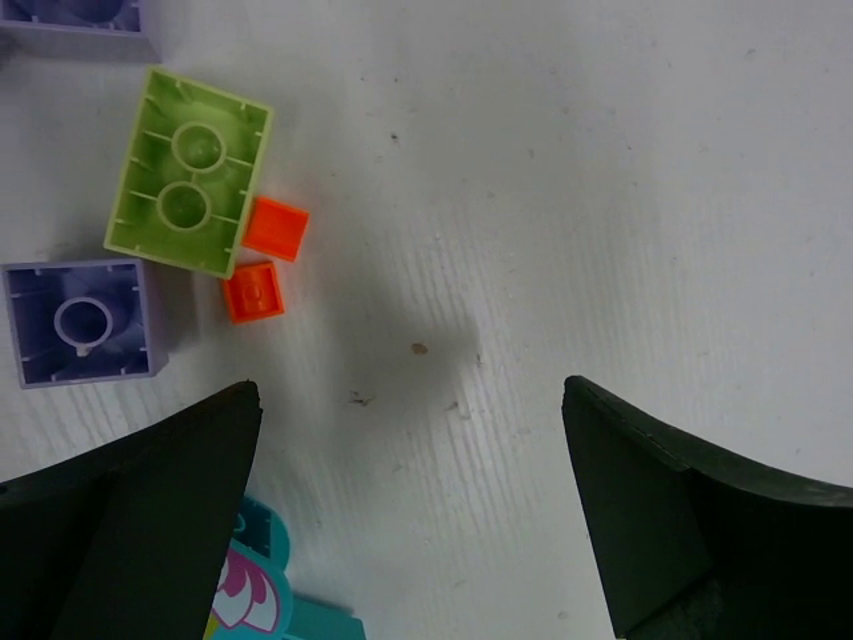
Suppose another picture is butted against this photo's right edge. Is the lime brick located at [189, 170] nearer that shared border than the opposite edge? no
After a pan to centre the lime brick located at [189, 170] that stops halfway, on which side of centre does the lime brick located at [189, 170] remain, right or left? left
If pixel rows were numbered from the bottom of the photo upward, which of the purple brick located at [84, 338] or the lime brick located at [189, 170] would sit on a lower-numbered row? the purple brick
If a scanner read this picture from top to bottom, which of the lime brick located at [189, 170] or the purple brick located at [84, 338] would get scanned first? the lime brick
